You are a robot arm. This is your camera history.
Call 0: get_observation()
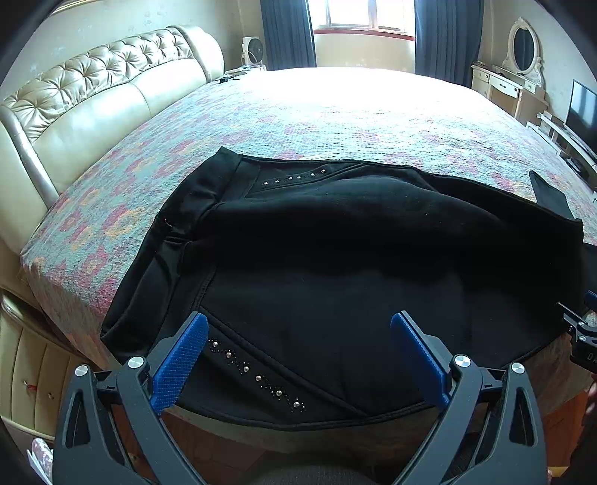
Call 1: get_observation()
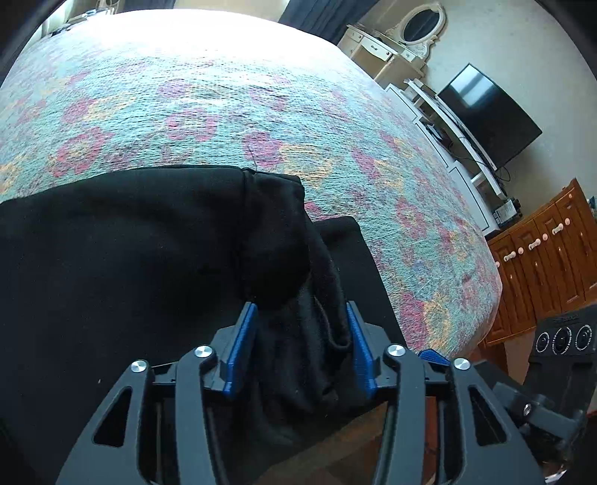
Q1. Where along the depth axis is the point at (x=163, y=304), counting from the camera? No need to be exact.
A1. It's about 13 centimetres away.

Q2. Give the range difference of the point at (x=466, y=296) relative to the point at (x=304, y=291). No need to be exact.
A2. Around 17 centimetres deeper.

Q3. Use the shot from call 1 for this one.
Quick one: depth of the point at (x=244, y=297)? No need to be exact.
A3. The point at (x=244, y=297) sits about 15 centimetres away.

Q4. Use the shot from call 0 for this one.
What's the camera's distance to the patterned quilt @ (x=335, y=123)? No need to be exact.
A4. 46 centimetres from the camera.

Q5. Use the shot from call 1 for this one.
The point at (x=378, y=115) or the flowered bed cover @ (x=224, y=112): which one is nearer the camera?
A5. It's the flowered bed cover @ (x=224, y=112).

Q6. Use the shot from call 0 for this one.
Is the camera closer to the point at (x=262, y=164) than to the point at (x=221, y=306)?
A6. no

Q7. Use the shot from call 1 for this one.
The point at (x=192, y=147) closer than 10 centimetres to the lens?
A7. no

